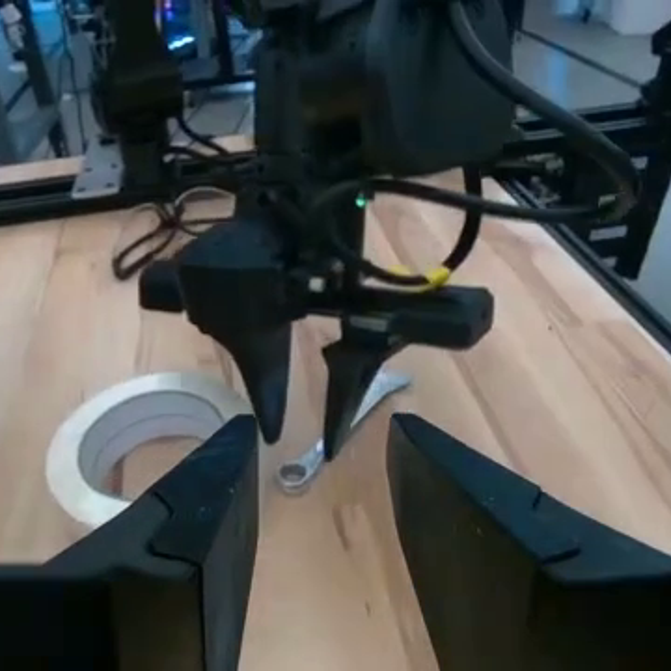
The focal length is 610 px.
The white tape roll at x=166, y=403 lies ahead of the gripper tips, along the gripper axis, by 23 cm.
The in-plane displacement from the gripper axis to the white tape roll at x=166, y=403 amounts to 8 cm to the left and 10 cm down.
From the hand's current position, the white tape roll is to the left.
